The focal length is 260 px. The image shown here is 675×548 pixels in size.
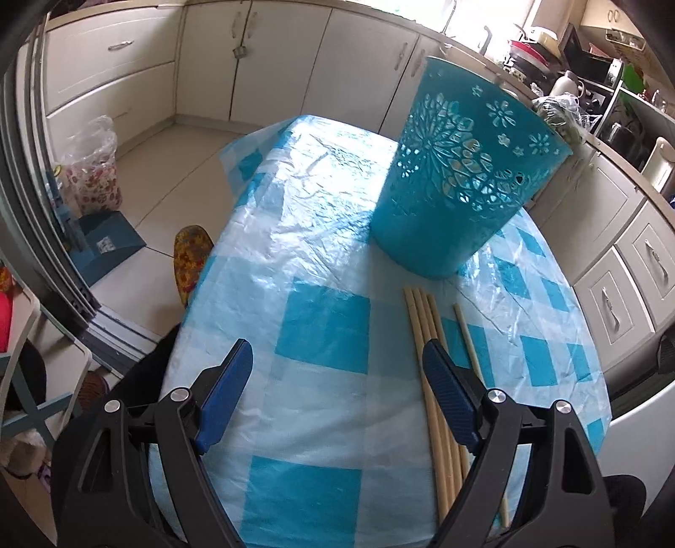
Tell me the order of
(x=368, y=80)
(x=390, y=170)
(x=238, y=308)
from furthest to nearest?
(x=368, y=80) > (x=390, y=170) > (x=238, y=308)

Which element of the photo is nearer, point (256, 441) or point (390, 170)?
point (256, 441)

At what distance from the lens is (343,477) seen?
0.102m

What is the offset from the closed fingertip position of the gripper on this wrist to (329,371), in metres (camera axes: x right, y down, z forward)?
(-0.003, 0.020, 0.010)

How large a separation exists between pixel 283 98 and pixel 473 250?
3.929 feet

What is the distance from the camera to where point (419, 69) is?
809 millimetres

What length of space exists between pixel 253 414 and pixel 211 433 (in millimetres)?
51

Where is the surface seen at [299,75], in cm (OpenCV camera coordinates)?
(-16.2, -89.0, 91.1)

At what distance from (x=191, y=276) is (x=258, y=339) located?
0.431 m

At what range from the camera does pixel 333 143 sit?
331 millimetres

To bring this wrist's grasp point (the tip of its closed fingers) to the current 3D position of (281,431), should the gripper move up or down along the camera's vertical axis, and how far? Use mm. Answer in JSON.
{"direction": "down", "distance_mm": 43}

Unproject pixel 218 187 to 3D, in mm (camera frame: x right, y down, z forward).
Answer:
(-443, -328, 881)

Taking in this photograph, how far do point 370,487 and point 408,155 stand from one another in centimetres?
21.3

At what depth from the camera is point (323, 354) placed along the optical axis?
0.479ft

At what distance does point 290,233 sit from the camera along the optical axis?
0.199 m

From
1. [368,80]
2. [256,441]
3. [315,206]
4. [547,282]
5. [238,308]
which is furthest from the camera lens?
[368,80]

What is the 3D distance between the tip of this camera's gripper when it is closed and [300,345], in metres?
0.026

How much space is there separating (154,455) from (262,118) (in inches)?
53.78

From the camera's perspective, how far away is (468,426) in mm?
65

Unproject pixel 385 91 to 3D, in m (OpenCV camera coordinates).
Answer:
(0.220, -0.800, 0.920)

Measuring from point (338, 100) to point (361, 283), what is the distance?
3.696 feet

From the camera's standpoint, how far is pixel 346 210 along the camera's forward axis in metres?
0.242

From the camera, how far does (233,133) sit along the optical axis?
1170mm

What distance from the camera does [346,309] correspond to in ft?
0.564

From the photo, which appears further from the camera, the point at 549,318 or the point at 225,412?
the point at 549,318

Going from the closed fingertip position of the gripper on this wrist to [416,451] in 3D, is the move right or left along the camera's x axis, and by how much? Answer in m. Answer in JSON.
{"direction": "right", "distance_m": 0.047}
